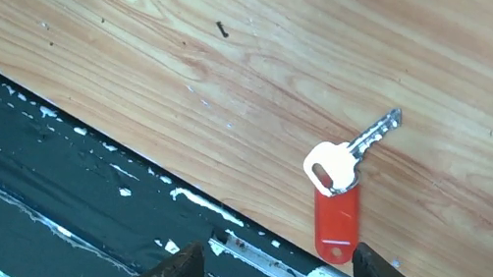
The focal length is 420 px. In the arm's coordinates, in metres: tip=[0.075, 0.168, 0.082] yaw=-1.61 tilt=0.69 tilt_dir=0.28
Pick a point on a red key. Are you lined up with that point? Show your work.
Red key: at (337, 208)
Going straight down, the gripper lands at: (317, 208)
Error right in the image ~ 0.010 m
Error up in the image ~ 0.000 m
Image right, in the arm's axes = (cos(yaw), sin(yaw)) = (cos(-1.61), sin(-1.61)) = (-0.039, -0.999)
Image up, in the arm's axes = (-sin(yaw), cos(yaw)) = (0.999, -0.039)
Move = error right * image right + error up * image up = 0.010 * (-0.039, -0.999) + 0.000 * (0.999, -0.039) = (0.000, -0.010) m
Goal = tip + move = (0.075, 0.168) + (0.000, -0.010) = (0.075, 0.158) m
Distance to move = sqrt(0.000**2 + (-0.010)**2) = 0.010 m
Lined up (within 0.02 m)? 0.010 < 0.02, so yes
